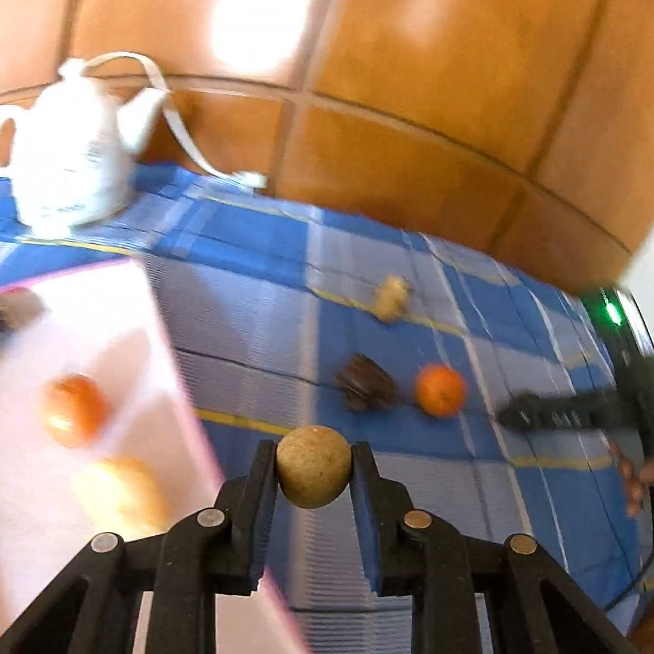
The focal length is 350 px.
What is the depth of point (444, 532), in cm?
7.3
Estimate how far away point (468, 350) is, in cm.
34.3
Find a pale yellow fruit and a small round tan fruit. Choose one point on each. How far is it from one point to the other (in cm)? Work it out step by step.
Pale yellow fruit: pixel (122, 490), depth ≈ 13.7 cm
Small round tan fruit: pixel (312, 466), depth ≈ 10.6 cm
Difference in the image plane ≈ 9.1 cm
Depth difference = 13.7 - 10.6 = 3.1 cm
Distance = sqrt(difference in the image plane^2 + depth difference^2) = sqrt(9.1^2 + 3.1^2) = 9.6 cm
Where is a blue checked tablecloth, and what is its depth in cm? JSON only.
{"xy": [258, 279], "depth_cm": 32.2}
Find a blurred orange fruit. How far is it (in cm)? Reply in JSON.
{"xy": [74, 409], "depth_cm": 15.2}
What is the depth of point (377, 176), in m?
0.47
